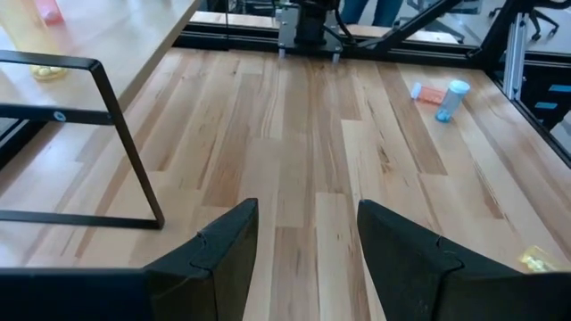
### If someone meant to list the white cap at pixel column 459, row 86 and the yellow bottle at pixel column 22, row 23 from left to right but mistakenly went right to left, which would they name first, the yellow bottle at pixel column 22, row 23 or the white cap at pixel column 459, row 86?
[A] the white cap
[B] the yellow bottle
[A]

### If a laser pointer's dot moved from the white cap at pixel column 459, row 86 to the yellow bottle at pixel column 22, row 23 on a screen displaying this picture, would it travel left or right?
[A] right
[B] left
[B]

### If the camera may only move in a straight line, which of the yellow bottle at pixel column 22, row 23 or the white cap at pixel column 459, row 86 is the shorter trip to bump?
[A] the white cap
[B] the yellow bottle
[B]

